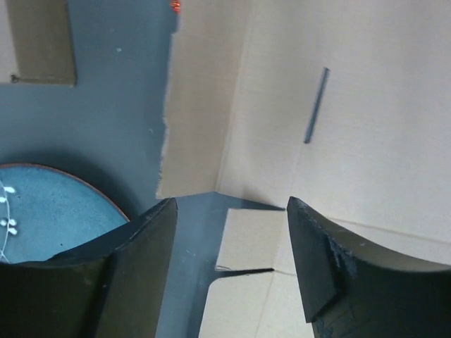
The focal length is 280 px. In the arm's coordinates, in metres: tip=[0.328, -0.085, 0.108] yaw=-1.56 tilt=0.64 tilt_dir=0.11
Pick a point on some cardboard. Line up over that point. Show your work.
Cardboard: pixel (35, 32)
Spot straight below the gripper: (239, 166)
Offset right in the image ≈ -0.135 m
Offset up in the image ≈ 0.100 m
Image right, in the arm's axes = (cos(yaw), sin(yaw)) = (cos(-1.56), sin(-1.56)) = (0.011, -1.000)
Image up, in the arm's axes = (-sin(yaw), cos(yaw)) = (1.000, 0.011)
Move = offset right × image right + offset up × image up = -0.135 × (0.011, -1.000) + 0.100 × (1.000, 0.011) = (0.099, 0.136) m
Goal = tip + move = (0.328, -0.085) + (0.099, 0.136) = (0.427, 0.051) m
Distance to move = √(0.099² + 0.136²) = 0.168 m
Lined up to begin with (within 0.02 m)? 0.168 ≥ 0.02, so no
